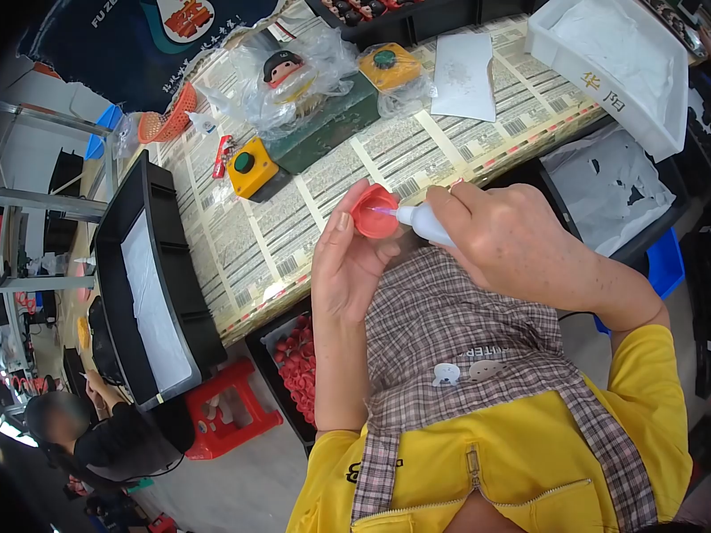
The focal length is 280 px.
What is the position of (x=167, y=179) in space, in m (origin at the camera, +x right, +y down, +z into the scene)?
(-0.398, -0.179, 0.455)

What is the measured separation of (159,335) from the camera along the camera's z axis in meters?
0.468

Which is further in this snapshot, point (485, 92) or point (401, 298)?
point (401, 298)

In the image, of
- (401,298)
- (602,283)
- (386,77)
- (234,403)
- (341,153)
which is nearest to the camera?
(602,283)

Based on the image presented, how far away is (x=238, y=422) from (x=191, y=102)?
170.3 cm

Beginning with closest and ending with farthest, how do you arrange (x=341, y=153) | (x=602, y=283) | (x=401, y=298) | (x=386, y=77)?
(x=602, y=283), (x=386, y=77), (x=341, y=153), (x=401, y=298)

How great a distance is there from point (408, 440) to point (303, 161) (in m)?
0.364

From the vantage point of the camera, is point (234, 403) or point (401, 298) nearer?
point (401, 298)

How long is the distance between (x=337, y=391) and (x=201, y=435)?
1.028m

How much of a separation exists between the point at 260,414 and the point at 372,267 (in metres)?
1.280

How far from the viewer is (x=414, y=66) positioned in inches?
10.74

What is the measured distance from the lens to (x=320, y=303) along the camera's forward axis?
271mm

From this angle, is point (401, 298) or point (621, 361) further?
point (401, 298)

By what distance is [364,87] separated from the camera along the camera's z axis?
0.964ft

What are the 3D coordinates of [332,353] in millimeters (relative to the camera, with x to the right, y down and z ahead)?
(-27, 99, 302)

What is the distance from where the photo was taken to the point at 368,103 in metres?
0.304

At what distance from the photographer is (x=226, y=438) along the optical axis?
0.935 meters

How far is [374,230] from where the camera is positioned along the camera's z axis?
0.266 meters

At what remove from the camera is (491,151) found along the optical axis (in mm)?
303

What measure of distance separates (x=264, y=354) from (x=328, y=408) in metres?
0.695

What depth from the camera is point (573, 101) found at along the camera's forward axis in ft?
0.858

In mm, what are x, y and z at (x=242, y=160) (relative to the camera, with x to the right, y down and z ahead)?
(-156, -142, 331)

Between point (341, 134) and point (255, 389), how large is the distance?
1.325 meters
